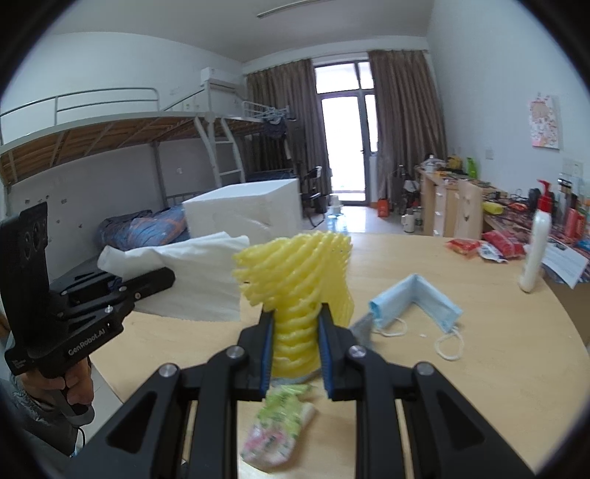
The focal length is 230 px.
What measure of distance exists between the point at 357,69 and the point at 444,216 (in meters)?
3.038

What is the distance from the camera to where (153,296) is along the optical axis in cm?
15.4

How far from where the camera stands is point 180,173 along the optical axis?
2580mm

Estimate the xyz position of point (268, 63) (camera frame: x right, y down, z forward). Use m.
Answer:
(-0.487, -3.370, 3.018)

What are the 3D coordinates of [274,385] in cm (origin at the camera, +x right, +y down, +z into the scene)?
(-2.1, 13.3, 19.5)

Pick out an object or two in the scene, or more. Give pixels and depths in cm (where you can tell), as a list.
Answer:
- wooden table (461, 387)
- bunk bed (111, 147)
- blue face mask (417, 299): 27.8 cm
- curtained balcony door (347, 144): 337.7 cm
- yellow foam net (295, 280)
- white pump bottle (537, 254)

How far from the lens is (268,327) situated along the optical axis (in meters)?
0.098

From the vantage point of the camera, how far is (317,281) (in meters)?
0.114

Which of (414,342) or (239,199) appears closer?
(414,342)

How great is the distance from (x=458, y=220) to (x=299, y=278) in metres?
1.143

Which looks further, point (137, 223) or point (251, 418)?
point (137, 223)

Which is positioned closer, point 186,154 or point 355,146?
point 186,154

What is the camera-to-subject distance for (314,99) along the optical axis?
3.086m

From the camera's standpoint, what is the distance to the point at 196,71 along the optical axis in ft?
7.628

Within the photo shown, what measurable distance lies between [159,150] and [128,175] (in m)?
0.547

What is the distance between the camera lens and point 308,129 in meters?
3.330

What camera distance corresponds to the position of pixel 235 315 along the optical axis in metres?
0.189

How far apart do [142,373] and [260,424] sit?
0.171 metres
